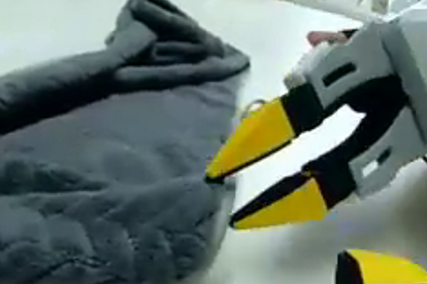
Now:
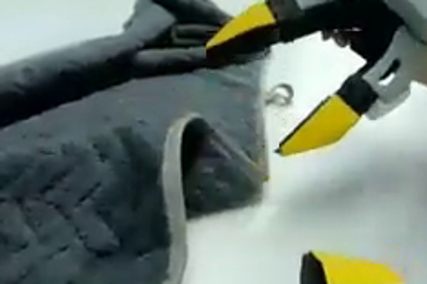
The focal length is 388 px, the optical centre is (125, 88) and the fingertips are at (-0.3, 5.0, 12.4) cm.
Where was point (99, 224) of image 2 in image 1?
[80, 236]
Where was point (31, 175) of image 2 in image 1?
[15, 187]
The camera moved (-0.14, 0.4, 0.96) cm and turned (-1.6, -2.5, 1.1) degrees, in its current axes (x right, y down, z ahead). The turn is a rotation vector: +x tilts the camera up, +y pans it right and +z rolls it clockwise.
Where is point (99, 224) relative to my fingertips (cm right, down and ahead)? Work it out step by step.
In image 1: (80, 236)
Lens distortion: too large to triangulate
Estimated depth: about 17.2 cm
Right of the camera: about -1.2 cm
Down from the camera: about 6.3 cm
Offset = (right, down, depth) - fingertips = (-1.2, 6.3, 17.2) - (-0.3, 5.0, 12.4) = (-0.9, 1.3, 4.8) cm
Is that point where the fingertips would close? no
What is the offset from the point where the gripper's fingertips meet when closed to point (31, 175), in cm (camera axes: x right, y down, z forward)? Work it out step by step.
In image 1: (15, 187)
Lens distortion: small
Without the rotation = (15, 187) rotated by (1.6, 2.5, -1.1) degrees = (36, 176)
Parallax in x = 36 - 31 = 5 px, too small to triangulate
Estimated depth: about 18.0 cm
Right of the camera: about -4.5 cm
Down from the camera: about 4.2 cm
Offset = (right, down, depth) - fingertips = (-4.5, 4.2, 18.0) - (-0.3, 5.0, 12.4) = (-4.2, -0.8, 5.6) cm
Is that point where the fingertips would close? no
